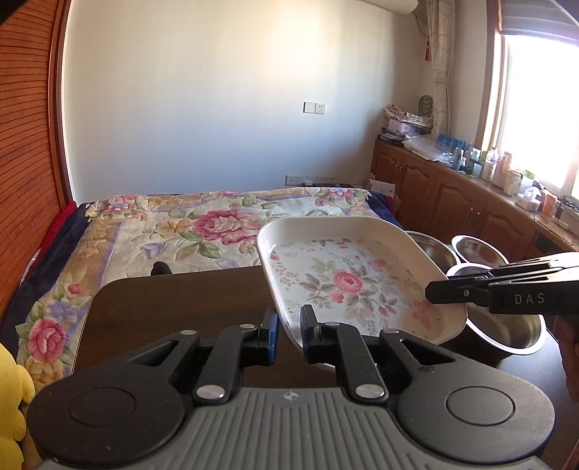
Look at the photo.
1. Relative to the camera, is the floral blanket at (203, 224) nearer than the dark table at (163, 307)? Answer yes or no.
No
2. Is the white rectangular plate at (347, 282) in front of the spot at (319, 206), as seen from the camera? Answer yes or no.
Yes
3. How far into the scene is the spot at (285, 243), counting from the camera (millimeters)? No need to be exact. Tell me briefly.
Looks like 214 millimeters.
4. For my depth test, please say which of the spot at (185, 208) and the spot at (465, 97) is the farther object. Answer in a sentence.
The spot at (465, 97) is the farther one.
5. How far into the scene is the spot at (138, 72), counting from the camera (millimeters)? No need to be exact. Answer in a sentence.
The spot at (138, 72) sits about 1266 millimeters away.
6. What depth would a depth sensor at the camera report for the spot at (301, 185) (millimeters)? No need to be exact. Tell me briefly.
Roughly 2099 millimeters.
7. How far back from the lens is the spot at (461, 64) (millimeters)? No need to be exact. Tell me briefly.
1352 millimeters from the camera.
